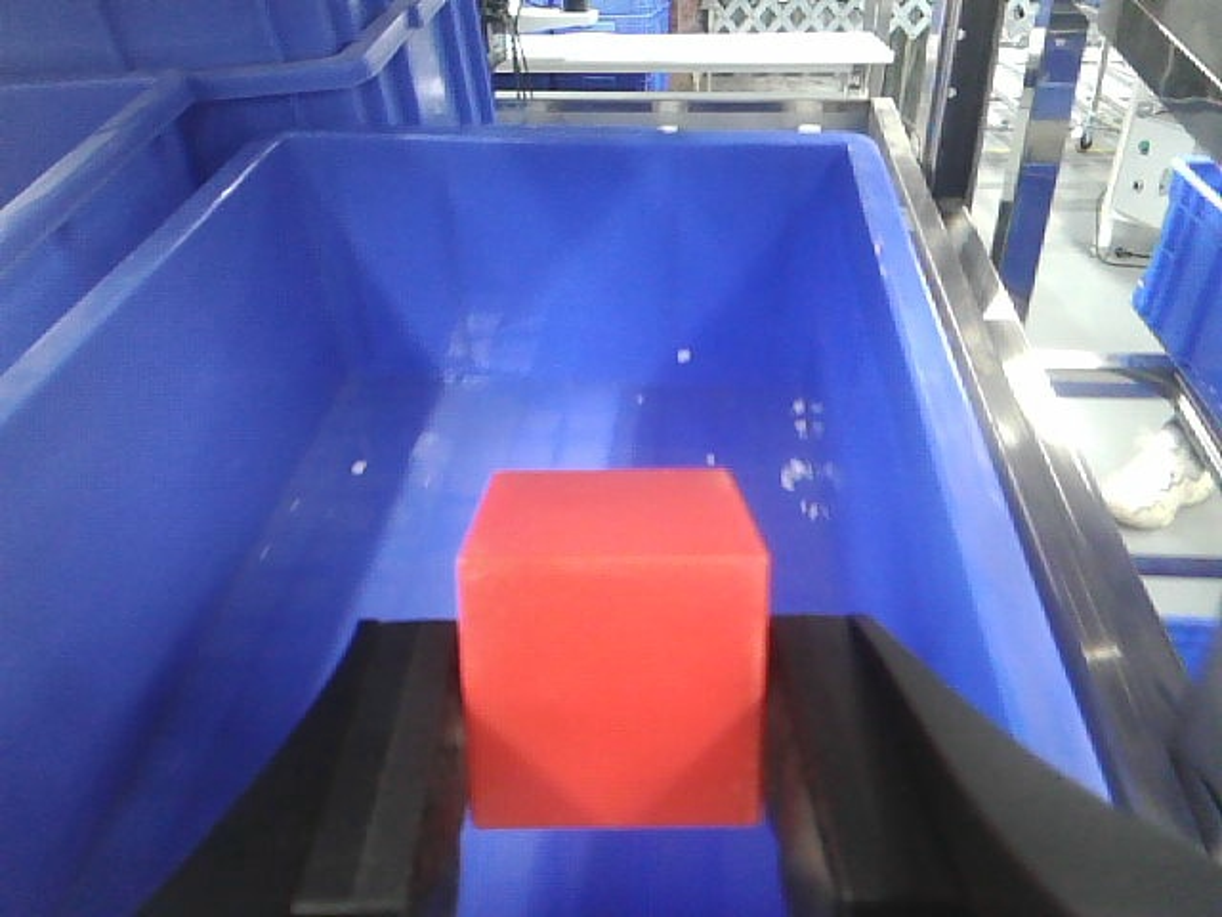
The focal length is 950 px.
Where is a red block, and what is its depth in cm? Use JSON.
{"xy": [615, 639], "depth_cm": 10.5}
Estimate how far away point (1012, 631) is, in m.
0.255
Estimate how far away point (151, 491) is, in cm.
42.8
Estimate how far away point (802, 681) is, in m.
0.101
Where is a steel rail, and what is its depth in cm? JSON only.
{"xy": [1041, 461], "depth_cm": 52.3}
